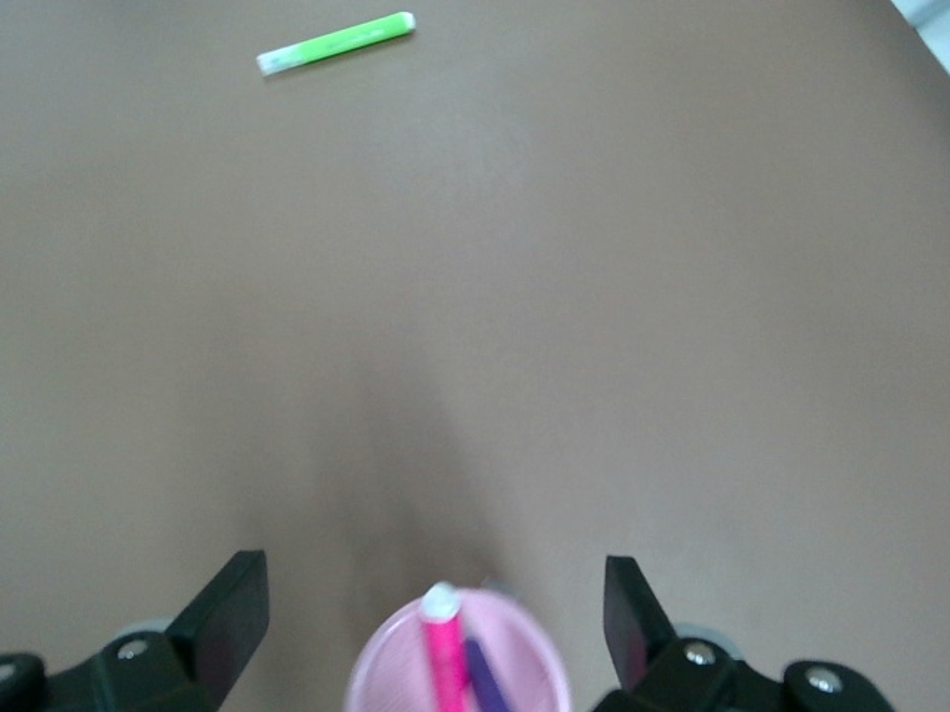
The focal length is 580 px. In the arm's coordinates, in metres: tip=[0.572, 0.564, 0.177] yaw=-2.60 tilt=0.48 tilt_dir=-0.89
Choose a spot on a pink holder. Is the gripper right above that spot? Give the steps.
Pink holder: at (532, 671)
Where the gripper would land: (481, 568)
Offset right in the picture: about 0.026 m
Offset up in the picture: about -0.044 m
Picture right, in the arm's axes = (cos(yaw), sin(yaw)) = (cos(-2.60), sin(-2.60)) = (-0.857, -0.516)
Picture up, in the arm's axes = (-sin(yaw), cos(yaw)) = (0.516, -0.857)
Move = offset right * picture right + offset up * picture up = 0.026 * (-0.857, -0.516) + (-0.044) * (0.516, -0.857) = (-0.045, 0.024) m
Target = tip + move = (0.572, 0.564) + (-0.045, 0.024) = (0.527, 0.588) m
Distance to move = sqrt((-0.045)^2 + 0.024^2) = 0.051 m
Lined up (within 0.02 m)? 0.051 >= 0.02, so no
